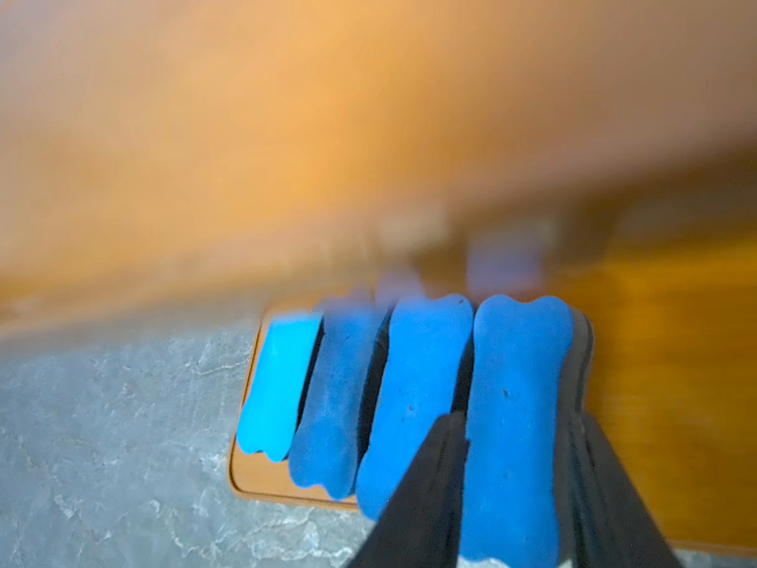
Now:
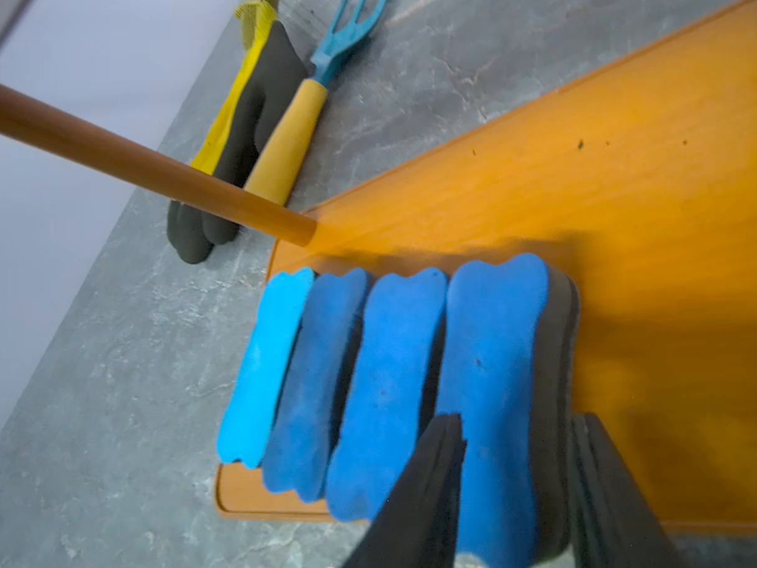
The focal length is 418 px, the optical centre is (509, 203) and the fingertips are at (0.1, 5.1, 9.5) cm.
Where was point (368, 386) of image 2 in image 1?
[396, 400]
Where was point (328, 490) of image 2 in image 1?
[358, 491]
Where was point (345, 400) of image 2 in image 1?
[373, 410]
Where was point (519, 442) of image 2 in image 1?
[544, 469]
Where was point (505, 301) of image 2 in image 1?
[530, 337]
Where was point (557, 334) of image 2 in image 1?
[575, 369]
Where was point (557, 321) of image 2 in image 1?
[575, 357]
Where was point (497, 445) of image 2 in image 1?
[523, 470]
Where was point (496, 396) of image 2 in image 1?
[523, 426]
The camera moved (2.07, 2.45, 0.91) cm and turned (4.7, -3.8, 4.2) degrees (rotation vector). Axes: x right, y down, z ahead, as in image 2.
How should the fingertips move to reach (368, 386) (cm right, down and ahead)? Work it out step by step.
Match in image 1: (396, 400)
Lens distortion: small
Without the rotation = (396, 400) rotated by (-4.7, 3.8, -4.2) degrees = (437, 447)
Shift in x = 437 - 368 = 69 px
Pixels from centre = 437 - 509 = -72 px
Depth = (focal length * move right - pixels from centre * move ahead) / shift = (418 * 2.07 - (-72) * 0.91) / 69 = (865.26 - (-65.52)) / 69 = 930.78 / 69 = 13.5 cm
Right of the camera: about -4.6 cm
Down from the camera: about 5.5 cm
Offset = (right, down, depth) - fingertips = (-4.6, 5.5, 13.5) - (0.1, 5.1, 9.5) = (-4.7, 0.4, 4.0) cm
Between the fingers? no
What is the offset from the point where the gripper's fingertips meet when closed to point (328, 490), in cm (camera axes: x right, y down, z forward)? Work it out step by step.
Match in image 1: (358, 491)
Lens distortion: small
Without the rotation = (358, 491) rotated by (-4.7, 3.8, -4.2) degrees = (404, 548)
Shift in x = 404 - 328 = 76 px
Pixels from centre = 404 - 509 = -105 px
Depth = (focal length * move right - pixels from centre * move ahead) / shift = (418 * 2.07 - (-105) * 0.91) / 76 = (865.26 - (-95.55)) / 76 = 960.81 / 76 = 12.6 cm
Right of the camera: about -5.5 cm
Down from the camera: about 8.1 cm
Offset = (right, down, depth) - fingertips = (-5.5, 8.1, 12.6) - (0.1, 5.1, 9.5) = (-5.6, 3.0, 3.1) cm
Between the fingers? no
